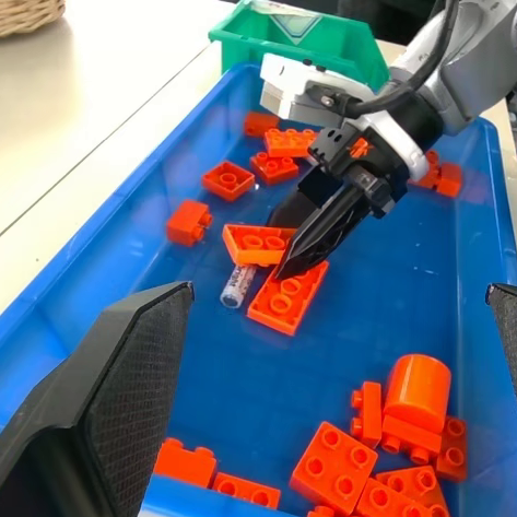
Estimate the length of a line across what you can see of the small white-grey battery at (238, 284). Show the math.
True size ≈ 2.6 cm
Edge pixels: (227, 306), (247, 267)
Apparent size = √((247 − 227)² + (306 − 267)²) = 44 px
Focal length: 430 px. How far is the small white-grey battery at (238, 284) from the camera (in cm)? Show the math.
Depth = focal length × true size / apparent size = 430 × 2.6 / 44 = 25.4 cm
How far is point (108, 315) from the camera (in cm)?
7.6
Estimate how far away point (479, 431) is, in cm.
20.9
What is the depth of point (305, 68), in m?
0.235
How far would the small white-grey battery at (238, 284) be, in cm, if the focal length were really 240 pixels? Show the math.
Depth = focal length × true size / apparent size = 240 × 2.6 / 44 = 14.2 cm
